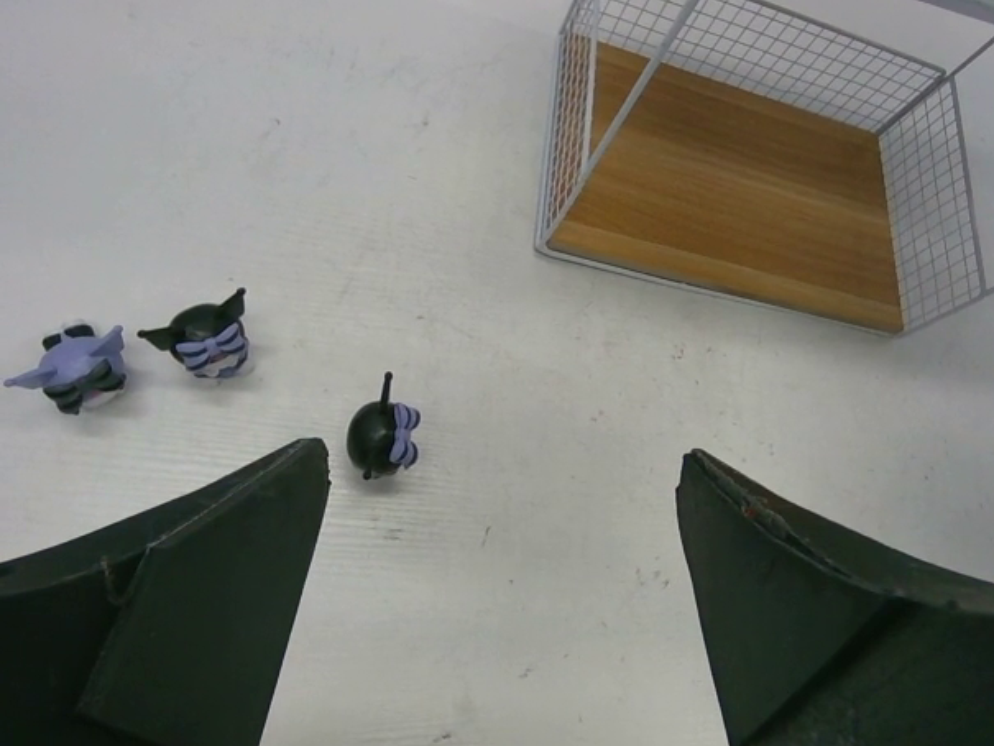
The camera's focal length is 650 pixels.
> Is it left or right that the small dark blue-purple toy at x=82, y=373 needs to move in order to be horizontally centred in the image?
right
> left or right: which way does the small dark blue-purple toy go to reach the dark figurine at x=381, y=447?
right
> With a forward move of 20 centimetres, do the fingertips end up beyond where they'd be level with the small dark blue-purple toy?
yes
